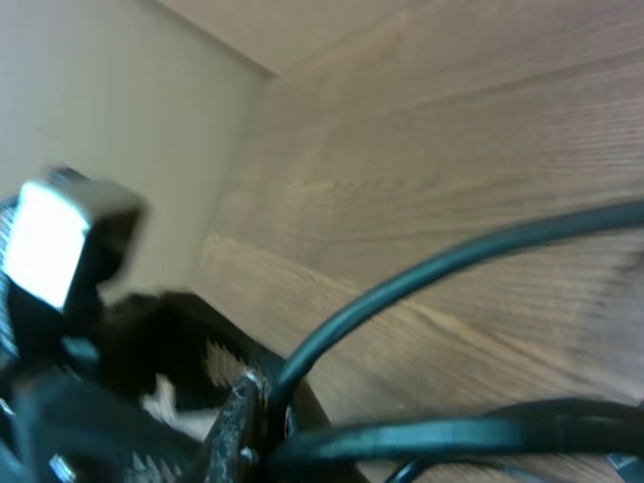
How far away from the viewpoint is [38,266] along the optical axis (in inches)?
6.18

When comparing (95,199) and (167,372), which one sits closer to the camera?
(95,199)

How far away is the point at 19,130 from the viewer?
0.753m

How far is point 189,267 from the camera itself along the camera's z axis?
3.027ft

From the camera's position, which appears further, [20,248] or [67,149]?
[67,149]

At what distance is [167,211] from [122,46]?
33.5 centimetres

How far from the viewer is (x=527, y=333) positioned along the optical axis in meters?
0.303

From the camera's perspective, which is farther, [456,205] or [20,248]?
[456,205]

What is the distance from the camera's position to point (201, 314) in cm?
21.2

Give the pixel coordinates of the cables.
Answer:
[459, 255]

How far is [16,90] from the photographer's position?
0.745 metres

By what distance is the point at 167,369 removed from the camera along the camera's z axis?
21.7 centimetres

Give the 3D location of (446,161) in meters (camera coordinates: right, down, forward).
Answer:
(0.117, -0.076, 0.425)

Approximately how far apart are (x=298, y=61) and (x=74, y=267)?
2.547 ft

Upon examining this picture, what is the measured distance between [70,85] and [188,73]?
0.230 meters

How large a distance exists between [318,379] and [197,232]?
56.1 cm

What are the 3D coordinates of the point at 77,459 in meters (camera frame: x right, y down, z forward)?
(-0.080, 0.071, 0.135)

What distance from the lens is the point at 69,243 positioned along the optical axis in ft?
0.499
